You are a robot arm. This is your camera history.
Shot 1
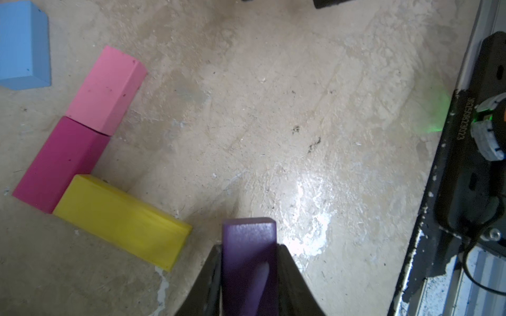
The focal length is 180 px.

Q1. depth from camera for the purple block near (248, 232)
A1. about 9.2 cm

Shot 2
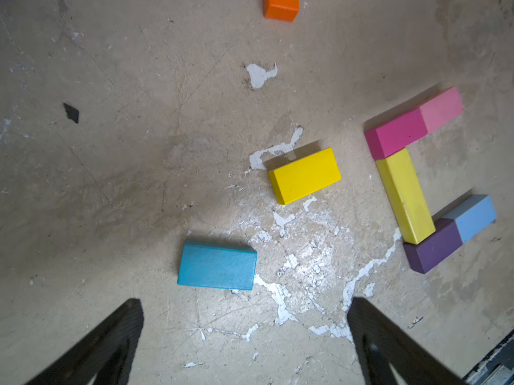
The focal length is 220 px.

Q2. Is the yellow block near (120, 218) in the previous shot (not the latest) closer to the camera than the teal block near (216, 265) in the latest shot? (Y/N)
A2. Y

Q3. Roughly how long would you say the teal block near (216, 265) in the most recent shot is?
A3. about 5.9 cm

